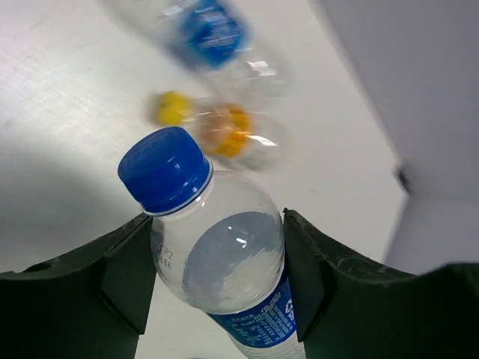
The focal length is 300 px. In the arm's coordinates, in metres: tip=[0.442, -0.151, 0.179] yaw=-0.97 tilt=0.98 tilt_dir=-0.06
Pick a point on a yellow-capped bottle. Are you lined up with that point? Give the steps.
Yellow-capped bottle: pixel (217, 134)
Spot straight below the gripper: (223, 215)
Gap right in the picture ≈ 0.089 m, ignoring height (the point only appears left of the landing spot because of the viewpoint)
Gap up in the picture ≈ 0.038 m
Picture right, in the arm's axes = (cos(yaw), sin(yaw)) = (cos(-0.97), sin(-0.97)) = (0.565, -0.825)
Picture up, in the arm's axes = (-sin(yaw), cos(yaw)) = (0.825, 0.565)
Move = gap right · picture right + gap up · picture up = 0.089 · (0.565, -0.825) + 0.038 · (0.825, 0.565) = (0.082, -0.052) m
New position = tip + move = (0.442, -0.151) + (0.082, -0.052) = (0.524, -0.203) m
Distance to move = √(0.082² + (-0.052)²) = 0.097 m
Lined up (within 0.02 m)? 0.097 ≥ 0.02, so no
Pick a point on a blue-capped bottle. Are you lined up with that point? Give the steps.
Blue-capped bottle: pixel (224, 262)
Spot straight below the gripper: (223, 215)
Gap right in the picture ≈ -0.025 m
Gap up in the picture ≈ -0.007 m
Picture right, in the arm's axes = (cos(yaw), sin(yaw)) = (cos(-0.97), sin(-0.97)) = (0.565, -0.825)
Picture up, in the arm's axes = (-sin(yaw), cos(yaw)) = (0.825, 0.565)
Move = gap right · picture right + gap up · picture up = -0.025 · (0.565, -0.825) + (-0.007) · (0.825, 0.565) = (-0.020, 0.017) m
New position = tip + move = (0.442, -0.151) + (-0.020, 0.017) = (0.422, -0.134) m
Distance to move = √((-0.020)² + 0.017²) = 0.026 m
Lined up (within 0.02 m)? 0.026 ≥ 0.02, so no
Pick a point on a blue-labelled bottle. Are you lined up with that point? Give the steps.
Blue-labelled bottle: pixel (213, 34)
Spot straight below the gripper: (223, 215)
Gap right in the picture ≈ 0.086 m, ignoring height (the point only appears left of the landing spot because of the viewpoint)
Gap up in the picture ≈ 0.130 m
Picture right, in the arm's axes = (cos(yaw), sin(yaw)) = (cos(-0.97), sin(-0.97)) = (0.565, -0.825)
Picture up, in the arm's axes = (-sin(yaw), cos(yaw)) = (0.825, 0.565)
Move = gap right · picture right + gap up · picture up = 0.086 · (0.565, -0.825) + 0.130 · (0.825, 0.565) = (0.156, 0.003) m
New position = tip + move = (0.442, -0.151) + (0.156, 0.003) = (0.598, -0.148) m
Distance to move = √(0.156² + 0.003²) = 0.156 m
Lined up (within 0.02 m)? 0.156 ≥ 0.02, so no
